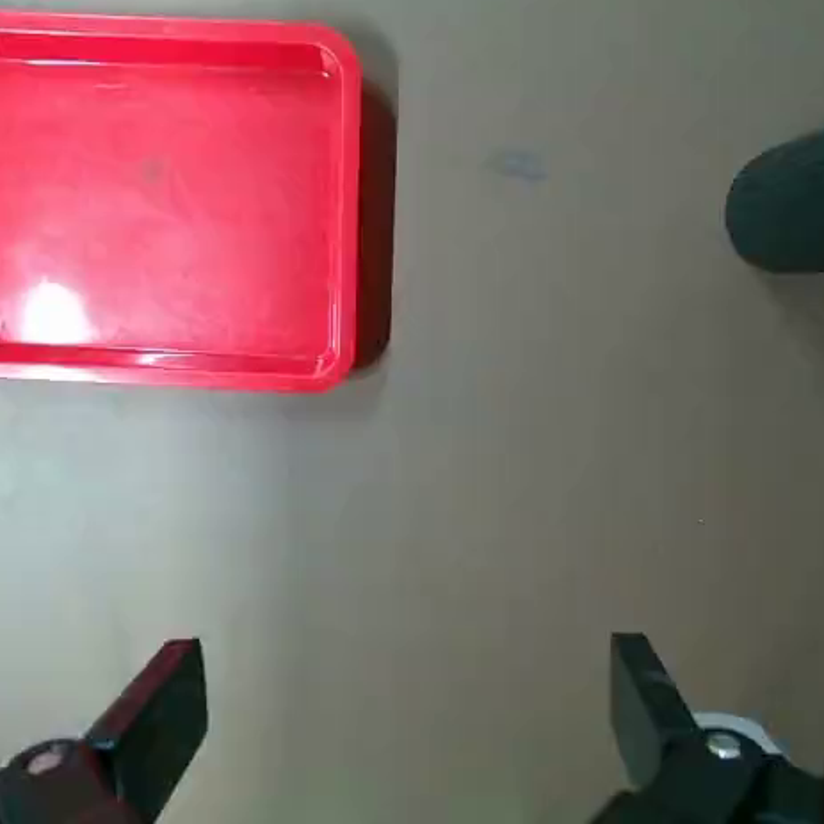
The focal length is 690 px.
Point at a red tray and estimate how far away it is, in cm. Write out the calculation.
Pixel: (137, 182)
Endpoints: (122, 382), (135, 17)
Size in pixels = √((135 - 122)² + (382 - 17)²) = 365 px
Real size ≈ 26.2 cm
Distance = focal length · real size / size in pixels = 690 · 26.2 / 365 = 49.5 cm
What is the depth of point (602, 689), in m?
0.60
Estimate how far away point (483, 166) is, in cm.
52.3
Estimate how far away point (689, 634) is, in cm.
59.2
